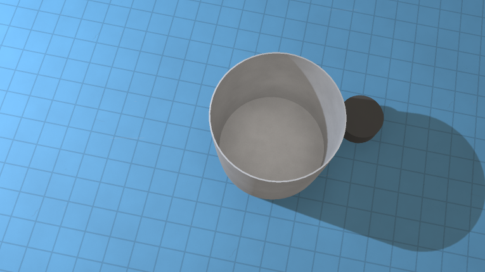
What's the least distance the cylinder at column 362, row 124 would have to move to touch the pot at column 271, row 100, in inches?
0.6 inches

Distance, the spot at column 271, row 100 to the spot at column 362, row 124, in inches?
4.0 inches

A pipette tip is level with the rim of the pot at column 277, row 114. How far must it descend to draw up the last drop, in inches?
4.1 inches

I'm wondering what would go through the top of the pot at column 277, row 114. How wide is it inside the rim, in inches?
4.6 inches

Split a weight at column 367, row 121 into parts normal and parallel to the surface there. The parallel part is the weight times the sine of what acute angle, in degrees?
0°

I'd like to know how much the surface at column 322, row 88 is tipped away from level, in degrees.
89°

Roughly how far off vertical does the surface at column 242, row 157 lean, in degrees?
90°

